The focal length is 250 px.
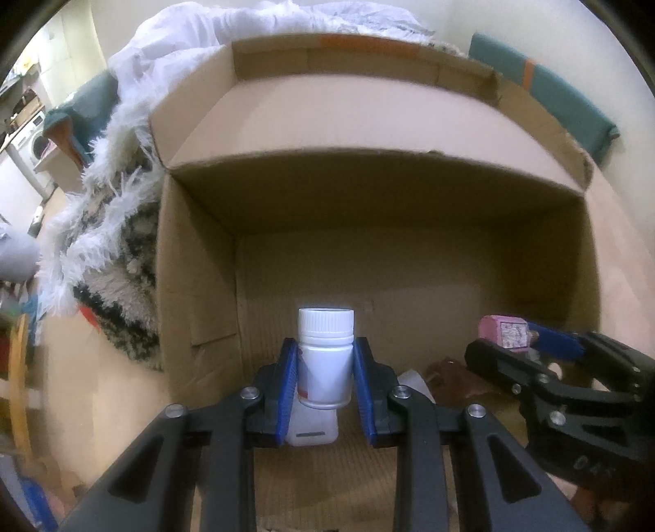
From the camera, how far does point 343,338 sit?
0.107 meters

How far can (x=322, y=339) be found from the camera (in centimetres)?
10.4

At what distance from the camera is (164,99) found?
0.082 m

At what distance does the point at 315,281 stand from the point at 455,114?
170 millimetres

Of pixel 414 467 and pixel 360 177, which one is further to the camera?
pixel 360 177

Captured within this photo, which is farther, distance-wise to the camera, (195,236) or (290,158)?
(195,236)

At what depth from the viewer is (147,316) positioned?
0.157 meters

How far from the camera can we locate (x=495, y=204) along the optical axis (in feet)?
0.488

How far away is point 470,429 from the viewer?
0.056m

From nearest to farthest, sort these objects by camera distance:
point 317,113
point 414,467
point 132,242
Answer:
point 414,467 → point 317,113 → point 132,242

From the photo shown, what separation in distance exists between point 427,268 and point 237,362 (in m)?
0.170

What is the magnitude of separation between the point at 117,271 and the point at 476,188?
10.45 inches

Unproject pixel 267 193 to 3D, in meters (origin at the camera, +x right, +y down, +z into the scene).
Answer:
(-0.031, -0.045, 0.126)

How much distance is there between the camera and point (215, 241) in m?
0.151

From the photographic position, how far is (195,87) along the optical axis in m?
0.108

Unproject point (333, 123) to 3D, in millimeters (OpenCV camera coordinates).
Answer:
(4, -76, 108)

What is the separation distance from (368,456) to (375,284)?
0.461 ft

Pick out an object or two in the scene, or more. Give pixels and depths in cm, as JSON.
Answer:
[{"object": "open brown cardboard box", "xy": [196, 295], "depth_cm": 12.2}, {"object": "white plastic pill bottle", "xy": [325, 360], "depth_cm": 10.4}]
